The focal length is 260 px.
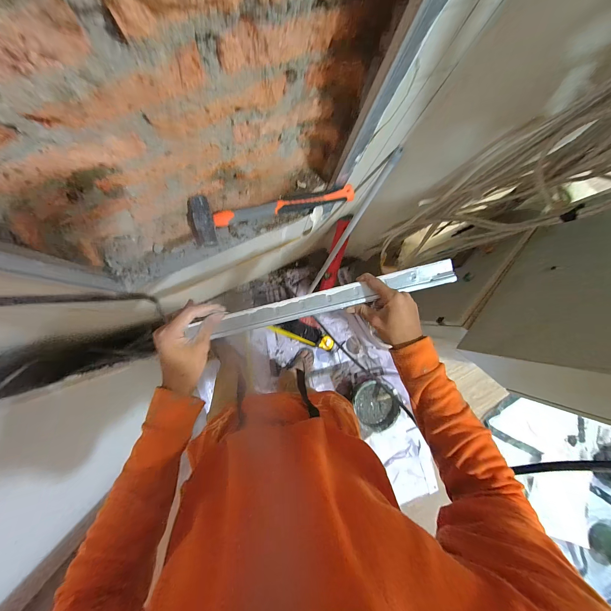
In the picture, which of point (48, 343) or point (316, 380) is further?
point (316, 380)

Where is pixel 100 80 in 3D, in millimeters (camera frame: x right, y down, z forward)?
(-204, -224, 263)

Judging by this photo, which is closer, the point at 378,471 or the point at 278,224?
the point at 378,471

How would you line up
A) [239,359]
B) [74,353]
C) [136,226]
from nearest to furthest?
[136,226] < [74,353] < [239,359]

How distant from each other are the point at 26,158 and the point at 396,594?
552 millimetres

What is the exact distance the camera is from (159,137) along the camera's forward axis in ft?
1.213

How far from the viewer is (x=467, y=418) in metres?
0.395

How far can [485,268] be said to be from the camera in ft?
2.531

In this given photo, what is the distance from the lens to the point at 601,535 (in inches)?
62.85

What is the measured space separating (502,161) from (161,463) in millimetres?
841

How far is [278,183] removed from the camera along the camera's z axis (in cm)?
61.8

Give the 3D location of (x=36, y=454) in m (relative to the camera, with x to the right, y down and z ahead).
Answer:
(-0.558, 0.310, 0.549)

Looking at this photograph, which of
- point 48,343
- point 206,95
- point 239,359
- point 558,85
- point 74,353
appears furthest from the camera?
point 239,359

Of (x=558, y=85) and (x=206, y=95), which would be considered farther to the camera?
(x=558, y=85)

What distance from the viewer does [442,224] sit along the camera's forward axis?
125.7cm

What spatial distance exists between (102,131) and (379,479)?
1.959 ft

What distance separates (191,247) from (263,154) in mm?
244

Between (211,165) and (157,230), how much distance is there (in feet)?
0.659

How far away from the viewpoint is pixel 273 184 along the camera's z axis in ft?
2.013

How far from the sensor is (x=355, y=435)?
478 millimetres

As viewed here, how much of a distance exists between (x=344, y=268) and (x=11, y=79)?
3.824ft

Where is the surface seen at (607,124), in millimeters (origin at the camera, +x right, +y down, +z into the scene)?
(519, -311, 454)

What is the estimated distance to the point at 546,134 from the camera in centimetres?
51.0
